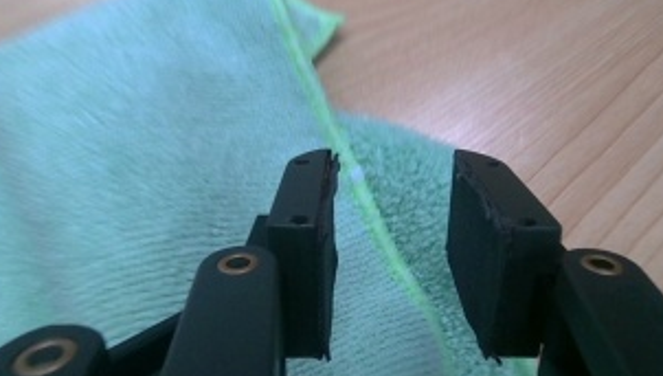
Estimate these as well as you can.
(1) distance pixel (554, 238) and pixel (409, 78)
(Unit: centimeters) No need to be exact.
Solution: About 11 cm apart.
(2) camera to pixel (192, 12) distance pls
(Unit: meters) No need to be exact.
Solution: It's 0.18 m away.
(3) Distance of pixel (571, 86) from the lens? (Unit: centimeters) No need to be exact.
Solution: Looks like 18 cm.
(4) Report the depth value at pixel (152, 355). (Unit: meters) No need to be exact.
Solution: 0.07 m.
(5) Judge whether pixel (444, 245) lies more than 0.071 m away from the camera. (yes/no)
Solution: yes
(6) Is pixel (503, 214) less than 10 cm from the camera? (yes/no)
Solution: yes
